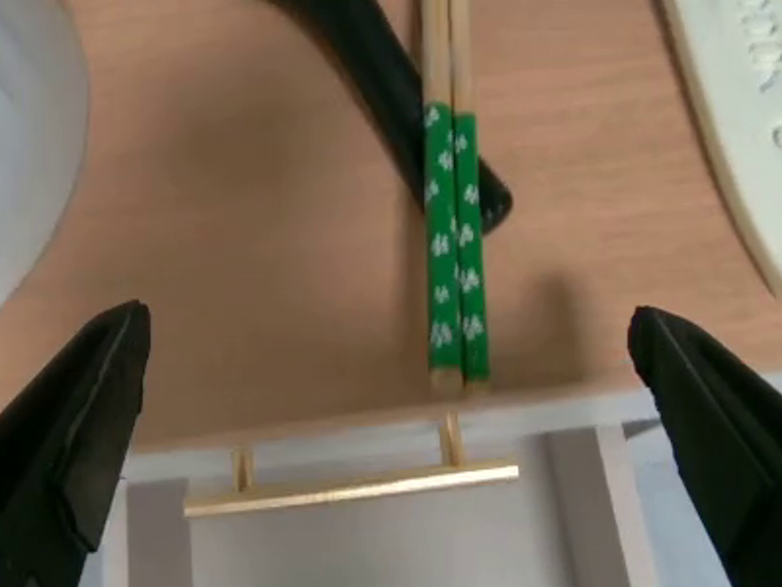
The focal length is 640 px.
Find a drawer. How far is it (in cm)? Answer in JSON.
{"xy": [487, 582], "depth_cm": 54.0}
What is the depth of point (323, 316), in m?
0.18
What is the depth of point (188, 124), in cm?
20.0
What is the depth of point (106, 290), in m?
0.19
